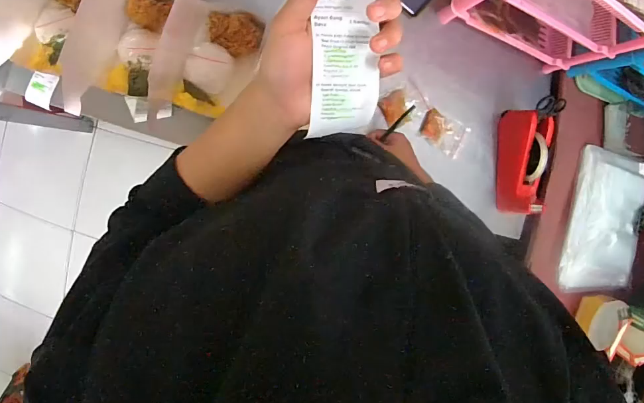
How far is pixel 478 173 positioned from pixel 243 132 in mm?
572

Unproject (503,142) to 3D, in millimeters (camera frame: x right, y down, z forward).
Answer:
(360, -105, 744)

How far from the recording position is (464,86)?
0.73 metres

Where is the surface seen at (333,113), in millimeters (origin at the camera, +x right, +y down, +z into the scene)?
(9, -68, 313)

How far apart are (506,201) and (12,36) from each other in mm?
959

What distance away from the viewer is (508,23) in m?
0.70

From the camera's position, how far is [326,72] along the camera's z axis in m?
0.29

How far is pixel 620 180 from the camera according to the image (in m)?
0.75

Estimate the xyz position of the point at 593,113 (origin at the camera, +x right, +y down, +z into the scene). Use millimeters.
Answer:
(615, -168, 755)

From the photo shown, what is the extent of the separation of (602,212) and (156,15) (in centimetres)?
96.0

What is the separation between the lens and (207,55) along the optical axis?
2.055 feet

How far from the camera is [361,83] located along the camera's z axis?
306 mm

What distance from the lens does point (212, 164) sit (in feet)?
1.17

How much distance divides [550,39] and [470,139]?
316 mm

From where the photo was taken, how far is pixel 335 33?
0.29 meters

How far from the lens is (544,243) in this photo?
0.78 meters
